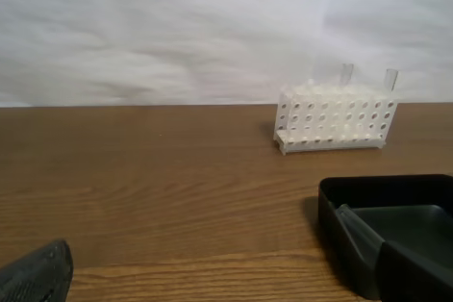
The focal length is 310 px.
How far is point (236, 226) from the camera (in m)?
0.347
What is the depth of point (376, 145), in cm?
51.3
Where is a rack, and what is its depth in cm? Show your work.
Pixel: (335, 120)
Endpoints: (277, 112), (396, 104)
Size in pixels = √((396 − 277)² + (112 − 104)²) = 119 px
Actual size ≈ 18.6 cm
Distance = focal length × actual size / size in pixels = 310 × 18.6 / 119 = 48.5 cm
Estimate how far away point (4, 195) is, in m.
0.372
